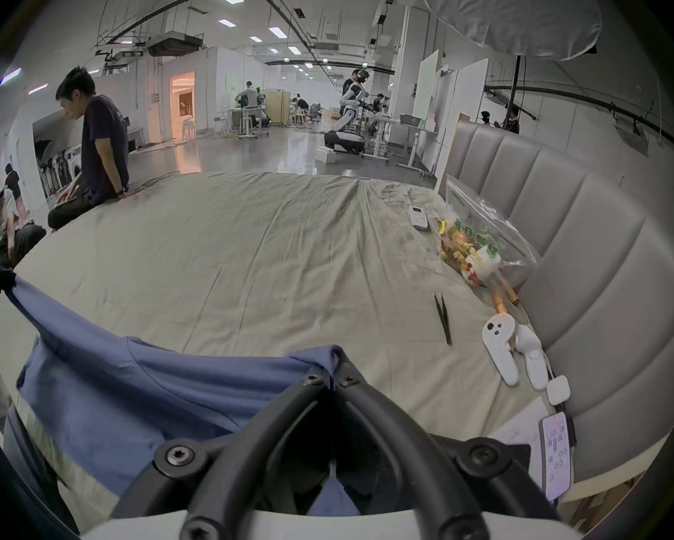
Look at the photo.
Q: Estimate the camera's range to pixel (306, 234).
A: About 50.6 centimeters
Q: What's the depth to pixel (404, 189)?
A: About 84.2 centimeters
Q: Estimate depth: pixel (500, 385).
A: About 25.6 centimeters
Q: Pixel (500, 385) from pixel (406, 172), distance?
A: About 329.3 centimeters
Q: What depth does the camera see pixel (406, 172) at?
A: About 299.9 centimeters
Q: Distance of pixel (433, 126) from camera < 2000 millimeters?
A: No
